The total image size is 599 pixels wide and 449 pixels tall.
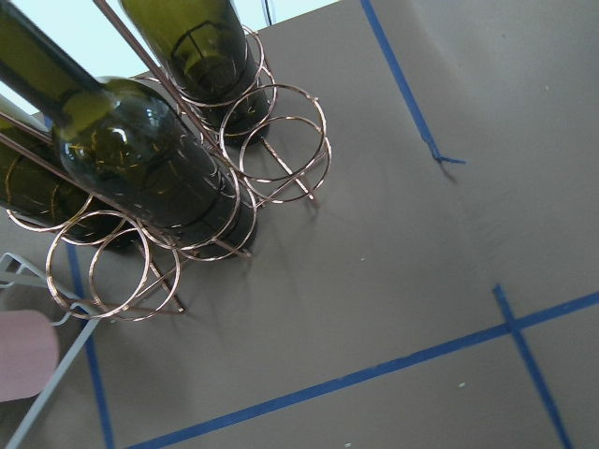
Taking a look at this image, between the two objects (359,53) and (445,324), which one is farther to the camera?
(359,53)

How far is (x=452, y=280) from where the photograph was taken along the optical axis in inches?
16.32

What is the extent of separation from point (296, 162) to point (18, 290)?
1.086 feet

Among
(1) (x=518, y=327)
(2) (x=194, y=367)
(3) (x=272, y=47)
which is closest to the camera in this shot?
(1) (x=518, y=327)

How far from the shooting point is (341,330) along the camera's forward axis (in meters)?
0.42

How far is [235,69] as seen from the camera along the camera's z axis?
350 mm

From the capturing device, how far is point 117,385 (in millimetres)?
433

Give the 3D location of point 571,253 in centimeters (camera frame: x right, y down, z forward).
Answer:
(25.4, 2.4, 40.6)

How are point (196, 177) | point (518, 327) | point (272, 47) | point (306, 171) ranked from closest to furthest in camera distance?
point (196, 177) → point (518, 327) → point (306, 171) → point (272, 47)

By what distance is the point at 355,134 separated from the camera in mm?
463

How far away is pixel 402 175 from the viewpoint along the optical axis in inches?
17.53

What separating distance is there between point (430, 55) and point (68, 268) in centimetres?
45.5

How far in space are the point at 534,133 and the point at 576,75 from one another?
0.08 m

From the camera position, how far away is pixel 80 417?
1.412 feet

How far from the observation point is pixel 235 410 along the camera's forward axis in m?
0.41

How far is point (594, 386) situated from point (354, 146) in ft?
1.02

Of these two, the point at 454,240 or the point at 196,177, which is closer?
the point at 196,177

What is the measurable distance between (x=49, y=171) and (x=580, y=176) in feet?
1.56

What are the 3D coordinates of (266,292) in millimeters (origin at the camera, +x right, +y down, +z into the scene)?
(-34, 65, 435)

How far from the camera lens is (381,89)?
1.545 feet

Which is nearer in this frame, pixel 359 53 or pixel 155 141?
pixel 155 141

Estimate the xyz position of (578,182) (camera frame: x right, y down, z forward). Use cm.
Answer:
(27.0, -4.3, 42.0)

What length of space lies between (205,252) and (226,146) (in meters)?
0.14
